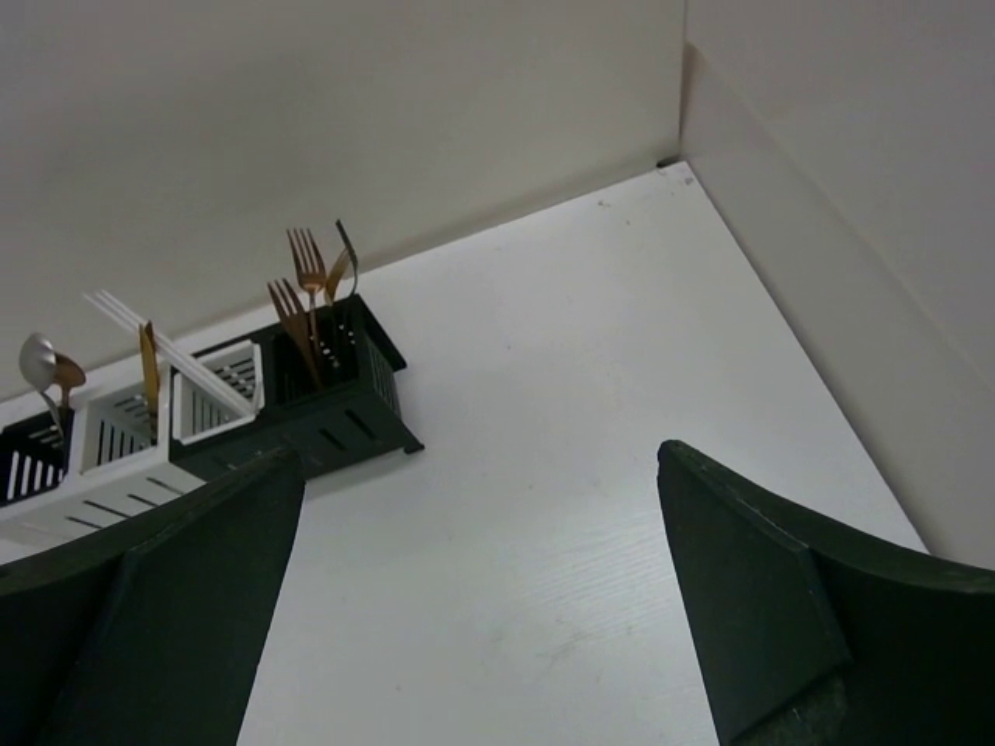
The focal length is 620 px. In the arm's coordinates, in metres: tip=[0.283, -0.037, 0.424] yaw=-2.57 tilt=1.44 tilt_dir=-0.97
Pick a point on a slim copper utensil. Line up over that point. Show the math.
Slim copper utensil: at (288, 306)
Spot straight below the gripper: (609, 666)
Error right in the image ≈ -0.237 m
Error up in the image ≈ 0.277 m
Image right, in the arm's axes = (cos(yaw), sin(yaw)) = (cos(-2.57), sin(-2.57)) = (-0.841, -0.541)
Image up, in the arm's axes = (-sin(yaw), cos(yaw)) = (0.541, -0.841)
Move = error right × image right + error up × image up = -0.237 × (-0.841, -0.541) + 0.277 × (0.541, -0.841) = (0.349, -0.105) m
Goal = tip + move = (0.283, -0.037) + (0.349, -0.105) = (0.632, -0.142) m
Distance to move = √(0.349² + (-0.105)²) = 0.364 m
Lined up already (within 0.02 m)? 0.364 ≥ 0.02, so no
